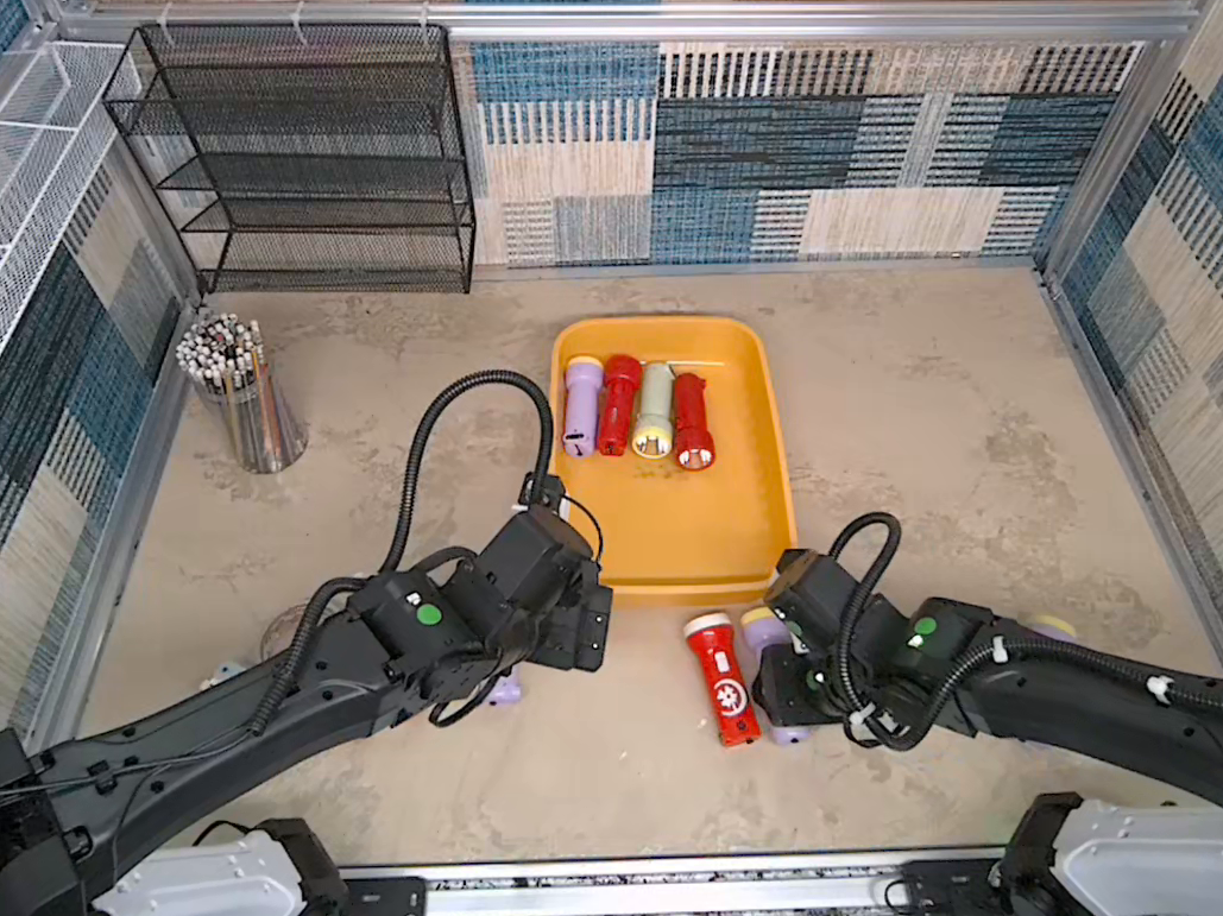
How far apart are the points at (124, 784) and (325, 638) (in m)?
0.124
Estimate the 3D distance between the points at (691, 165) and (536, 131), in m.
0.201
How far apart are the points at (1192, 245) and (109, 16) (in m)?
1.183
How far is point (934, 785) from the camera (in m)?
0.818
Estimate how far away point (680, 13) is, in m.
0.978
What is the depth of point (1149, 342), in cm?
107.1
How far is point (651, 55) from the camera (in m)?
1.017
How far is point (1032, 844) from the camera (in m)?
0.664
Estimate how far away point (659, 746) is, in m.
0.841
